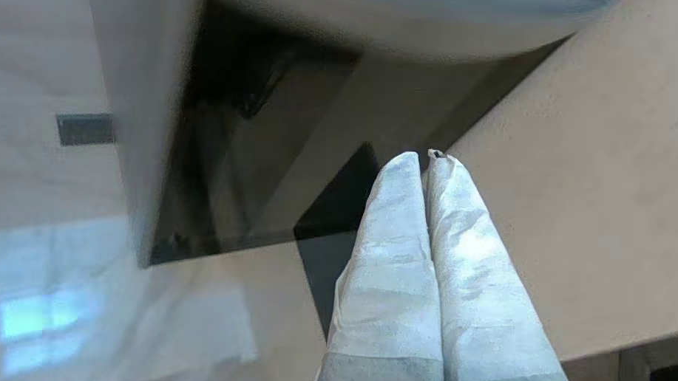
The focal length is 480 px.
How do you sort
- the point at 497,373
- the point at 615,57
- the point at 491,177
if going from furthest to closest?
the point at 491,177 → the point at 615,57 → the point at 497,373

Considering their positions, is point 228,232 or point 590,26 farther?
point 228,232

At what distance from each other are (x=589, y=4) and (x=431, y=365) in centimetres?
28.0

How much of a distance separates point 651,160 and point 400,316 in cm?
27.1

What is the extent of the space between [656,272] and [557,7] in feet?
0.582

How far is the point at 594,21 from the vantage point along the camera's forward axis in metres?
0.293

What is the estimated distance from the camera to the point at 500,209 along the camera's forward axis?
395 mm

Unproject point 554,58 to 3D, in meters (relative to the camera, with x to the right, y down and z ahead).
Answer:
(0.151, -0.092, 0.324)

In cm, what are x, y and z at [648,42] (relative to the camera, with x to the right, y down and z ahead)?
(18.2, -8.7, 26.6)

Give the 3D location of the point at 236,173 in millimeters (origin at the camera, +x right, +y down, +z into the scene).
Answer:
(-76, -12, 371)

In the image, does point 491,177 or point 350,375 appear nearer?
point 350,375

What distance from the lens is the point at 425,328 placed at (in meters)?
0.077

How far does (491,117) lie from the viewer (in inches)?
15.13

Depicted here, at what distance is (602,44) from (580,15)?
31mm

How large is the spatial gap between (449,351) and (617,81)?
28.1 centimetres

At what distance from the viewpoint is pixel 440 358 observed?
0.074 meters

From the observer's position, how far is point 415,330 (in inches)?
3.02

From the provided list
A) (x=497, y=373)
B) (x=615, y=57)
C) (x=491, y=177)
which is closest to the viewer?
(x=497, y=373)

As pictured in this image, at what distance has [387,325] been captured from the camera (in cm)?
7.8

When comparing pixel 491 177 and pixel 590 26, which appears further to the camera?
pixel 491 177

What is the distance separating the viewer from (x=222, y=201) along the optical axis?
0.399 m

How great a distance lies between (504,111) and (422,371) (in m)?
0.335

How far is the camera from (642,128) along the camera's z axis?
27.9 cm
